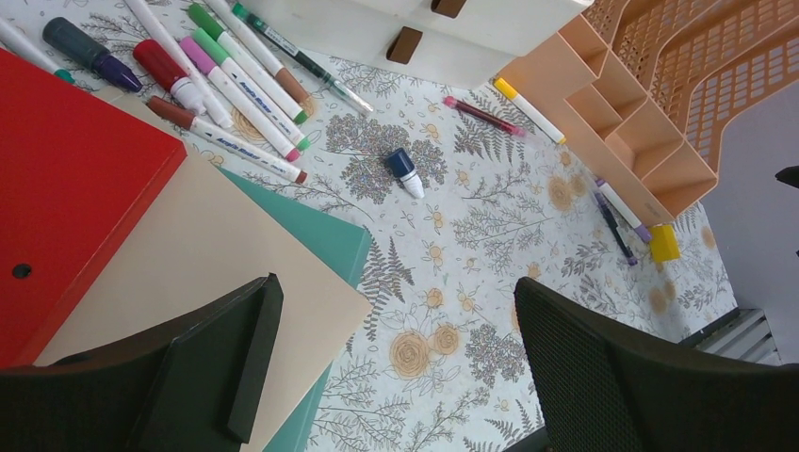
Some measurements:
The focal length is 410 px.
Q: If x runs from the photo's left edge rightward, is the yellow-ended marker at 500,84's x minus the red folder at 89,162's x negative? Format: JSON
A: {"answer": "no"}
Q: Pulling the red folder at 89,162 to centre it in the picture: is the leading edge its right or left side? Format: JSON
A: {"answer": "right"}
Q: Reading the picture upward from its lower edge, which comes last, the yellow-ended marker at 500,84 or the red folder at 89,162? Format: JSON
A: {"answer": "the yellow-ended marker"}
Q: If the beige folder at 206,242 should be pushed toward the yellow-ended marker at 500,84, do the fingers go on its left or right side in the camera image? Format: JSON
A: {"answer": "left"}
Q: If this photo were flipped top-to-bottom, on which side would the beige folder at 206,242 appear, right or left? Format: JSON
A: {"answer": "left"}
